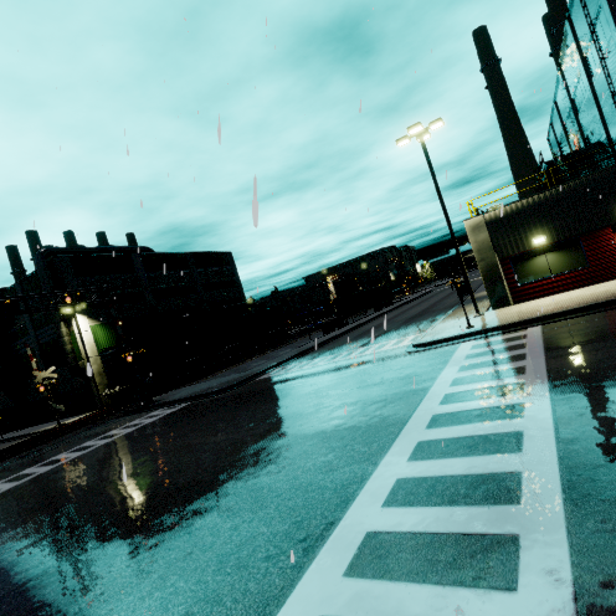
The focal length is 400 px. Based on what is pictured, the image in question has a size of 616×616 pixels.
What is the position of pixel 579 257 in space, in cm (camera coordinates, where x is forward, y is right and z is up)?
(1884, 1284, 234)

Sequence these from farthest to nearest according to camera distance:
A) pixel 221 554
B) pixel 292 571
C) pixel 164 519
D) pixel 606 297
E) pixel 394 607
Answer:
pixel 606 297, pixel 164 519, pixel 221 554, pixel 292 571, pixel 394 607

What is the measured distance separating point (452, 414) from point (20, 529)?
11.0 meters

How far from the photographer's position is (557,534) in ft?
13.9

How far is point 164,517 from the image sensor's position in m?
7.99

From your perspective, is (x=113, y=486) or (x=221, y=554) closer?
(x=221, y=554)

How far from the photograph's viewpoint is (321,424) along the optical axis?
11015mm

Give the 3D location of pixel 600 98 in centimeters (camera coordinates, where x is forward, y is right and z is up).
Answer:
(2327, 1712, 1220)

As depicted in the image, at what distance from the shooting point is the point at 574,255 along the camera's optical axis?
18.9m

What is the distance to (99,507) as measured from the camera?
987cm

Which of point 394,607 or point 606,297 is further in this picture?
point 606,297

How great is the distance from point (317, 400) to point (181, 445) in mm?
4919

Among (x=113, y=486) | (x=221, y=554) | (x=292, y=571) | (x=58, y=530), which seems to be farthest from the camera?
(x=113, y=486)

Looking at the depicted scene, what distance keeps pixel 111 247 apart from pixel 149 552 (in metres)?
42.2

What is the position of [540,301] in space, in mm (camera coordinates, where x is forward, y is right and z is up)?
(18738, 10957, 283)

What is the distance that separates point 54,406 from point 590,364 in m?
38.0

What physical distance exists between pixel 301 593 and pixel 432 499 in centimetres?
219

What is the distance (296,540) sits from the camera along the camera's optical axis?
5.67 metres

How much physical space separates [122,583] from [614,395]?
872cm

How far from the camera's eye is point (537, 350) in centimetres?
1152

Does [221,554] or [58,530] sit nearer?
[221,554]

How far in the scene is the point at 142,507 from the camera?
8944 mm

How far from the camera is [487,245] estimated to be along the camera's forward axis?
66.8ft
